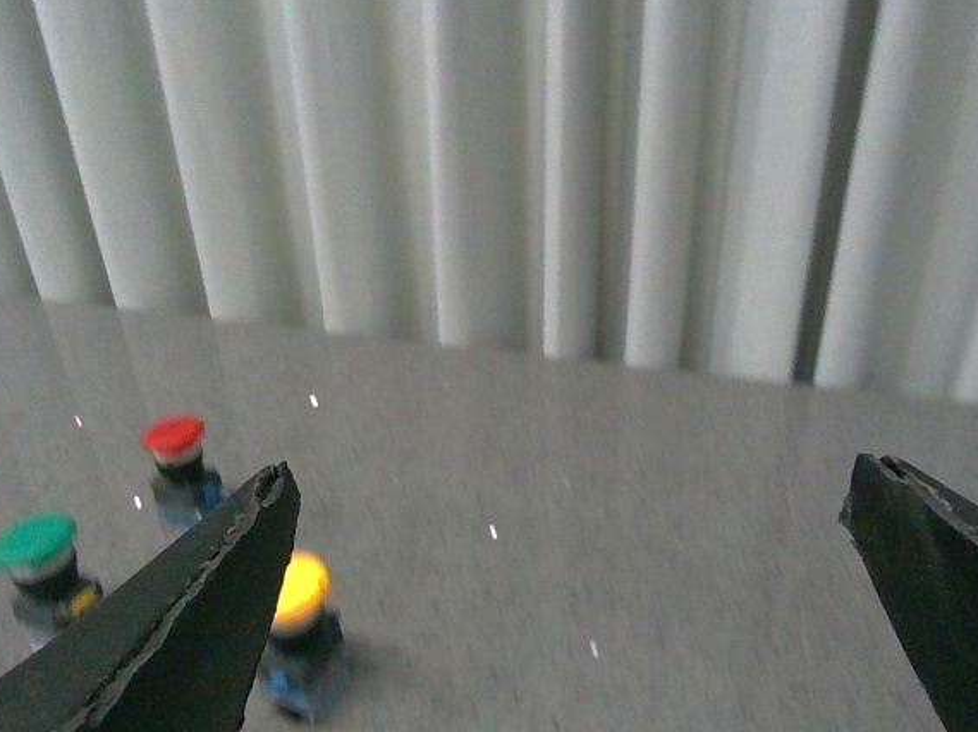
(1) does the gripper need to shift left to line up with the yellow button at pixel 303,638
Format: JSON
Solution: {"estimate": true}
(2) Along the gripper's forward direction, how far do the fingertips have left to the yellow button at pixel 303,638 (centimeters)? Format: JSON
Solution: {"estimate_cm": 11.6}
